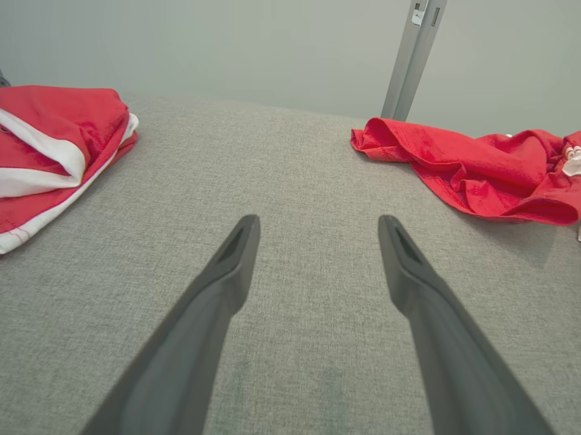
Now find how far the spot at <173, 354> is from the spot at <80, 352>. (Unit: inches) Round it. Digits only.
5

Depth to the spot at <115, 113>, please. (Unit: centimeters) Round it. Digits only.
26

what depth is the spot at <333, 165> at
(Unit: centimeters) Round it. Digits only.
30

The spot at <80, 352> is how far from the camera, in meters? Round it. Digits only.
0.16

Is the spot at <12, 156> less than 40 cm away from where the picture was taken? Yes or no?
yes

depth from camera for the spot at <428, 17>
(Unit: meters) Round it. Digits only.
0.58

